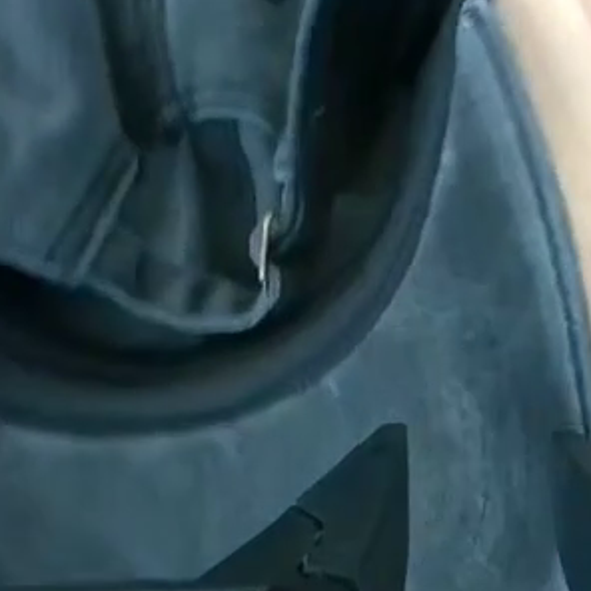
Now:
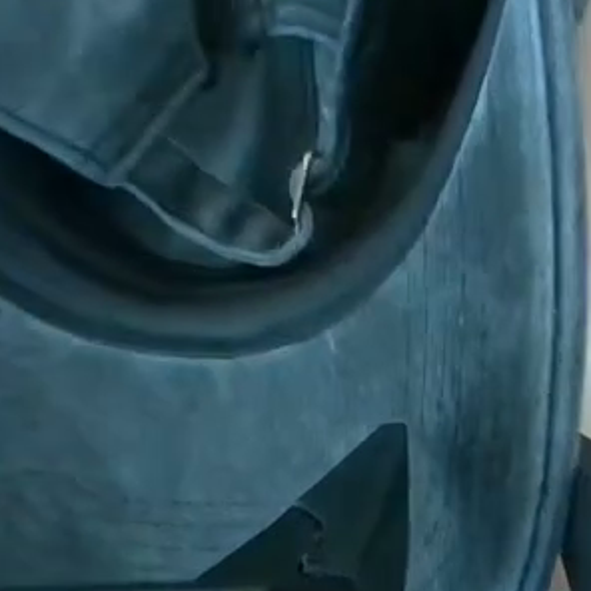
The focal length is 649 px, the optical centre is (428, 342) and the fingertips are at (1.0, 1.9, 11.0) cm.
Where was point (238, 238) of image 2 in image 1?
[206, 309]
